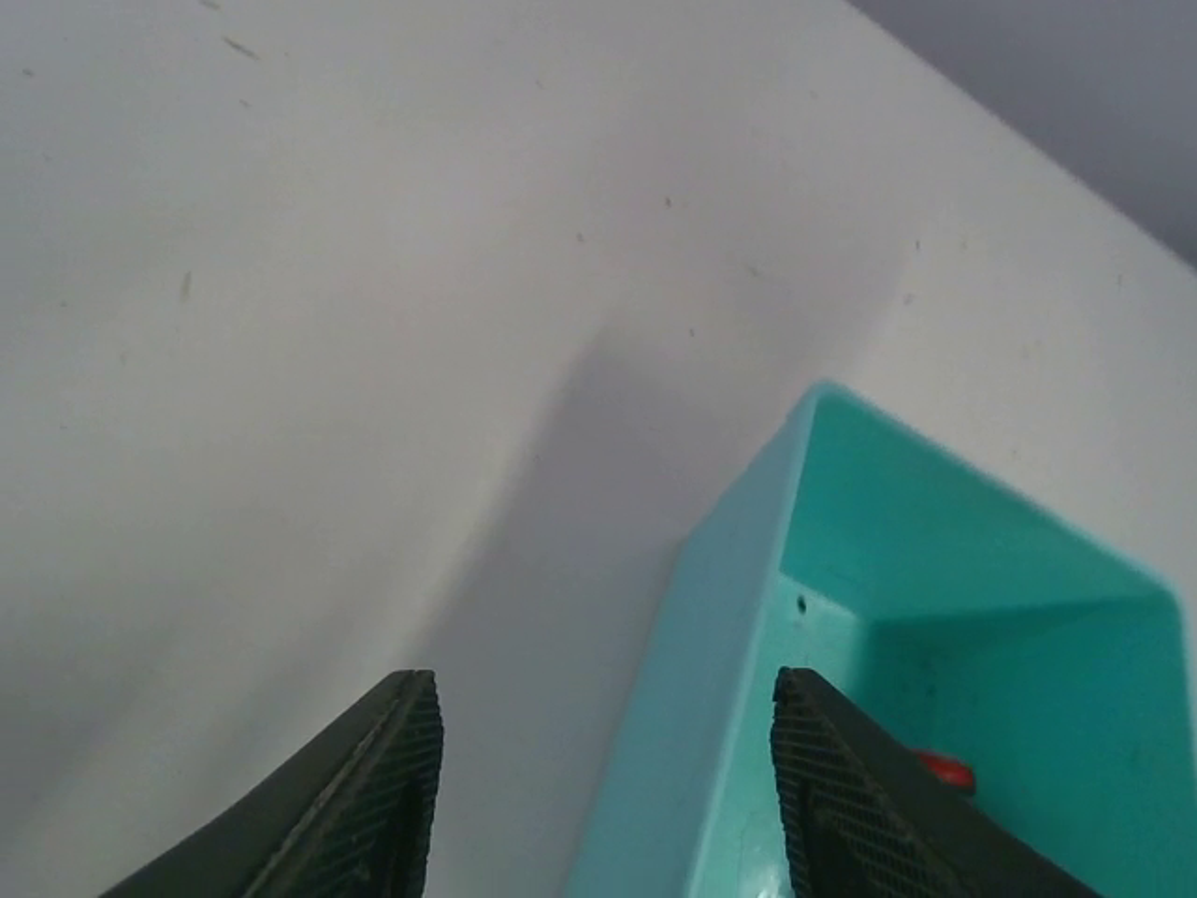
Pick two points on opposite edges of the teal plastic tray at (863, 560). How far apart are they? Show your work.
Real size ≈ 12.3 cm
Opposite edges: (651, 641), (1181, 641)
Apparent size = 1181 - 651 = 530 px
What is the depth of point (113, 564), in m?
0.158
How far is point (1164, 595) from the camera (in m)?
0.173
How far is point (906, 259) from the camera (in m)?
0.322
